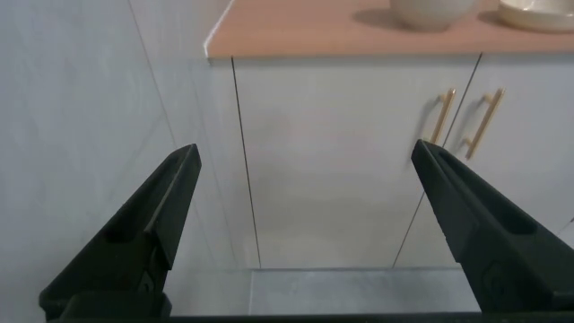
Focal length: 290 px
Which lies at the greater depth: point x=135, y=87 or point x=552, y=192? point x=552, y=192
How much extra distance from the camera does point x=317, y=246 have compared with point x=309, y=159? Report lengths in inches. 7.2
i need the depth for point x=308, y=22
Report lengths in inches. 20.1
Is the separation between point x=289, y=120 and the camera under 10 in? Nope.
